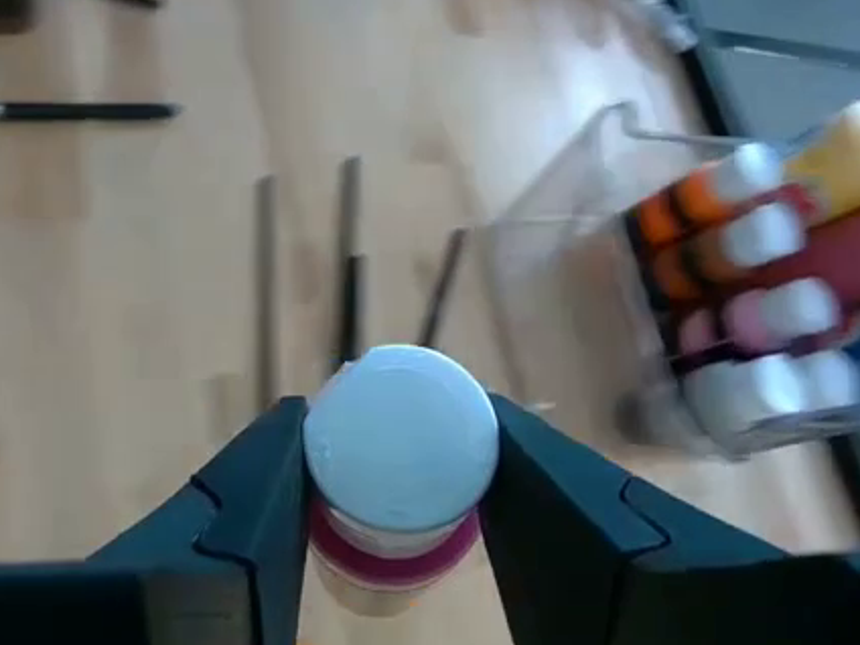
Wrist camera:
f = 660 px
1. Laying a cloth over one half of the frame, right or left, which half leaves the orange bottle at (712, 193) uncovered?
Left
2. If every pixel's y were replaced by height minus y, which side would the orange bottle at (712, 193) land on, right or left?
Right
